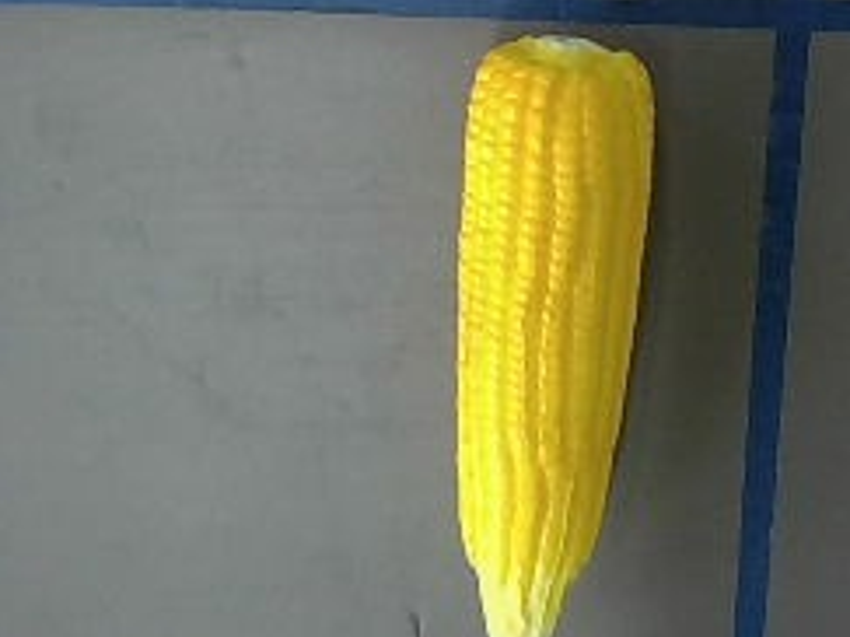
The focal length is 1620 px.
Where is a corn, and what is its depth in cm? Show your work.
Location: (557, 106)
Edge pixels: (460, 346), (627, 357)
Span in the image = √((627 − 460)² + (357 − 346)²) = 167 px
Physical span ≈ 4.6 cm
Distance from the camera = focal length × physical span / span in the image = 1620 × 4.6 / 167 = 44.6 cm
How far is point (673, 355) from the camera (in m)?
0.483
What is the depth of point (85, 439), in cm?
48.3
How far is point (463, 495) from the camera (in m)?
0.457
